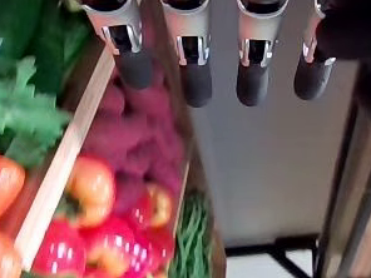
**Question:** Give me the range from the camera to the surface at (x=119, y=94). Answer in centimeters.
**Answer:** Around 48.7 centimeters.

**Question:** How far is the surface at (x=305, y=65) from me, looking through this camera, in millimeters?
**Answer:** Roughly 157 millimeters from the viewpoint.

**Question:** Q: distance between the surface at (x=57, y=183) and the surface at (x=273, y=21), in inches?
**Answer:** Estimated: 10.1 inches.

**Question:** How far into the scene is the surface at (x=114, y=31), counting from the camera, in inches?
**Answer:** It's roughly 5.6 inches from the lens.

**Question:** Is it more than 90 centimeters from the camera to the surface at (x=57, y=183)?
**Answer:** No

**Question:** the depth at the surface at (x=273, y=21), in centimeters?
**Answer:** Its depth is about 14.1 centimeters.

